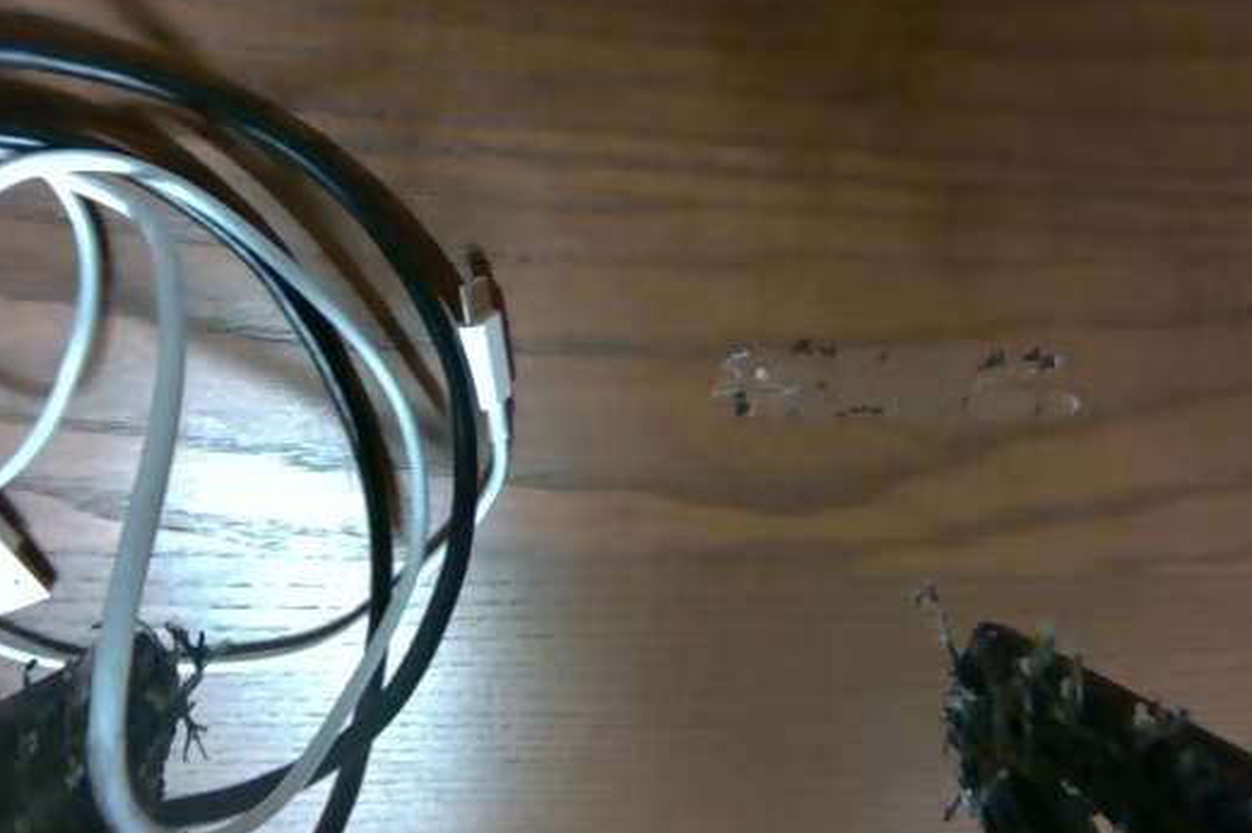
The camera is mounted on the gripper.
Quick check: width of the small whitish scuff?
My estimate is 15 mm.
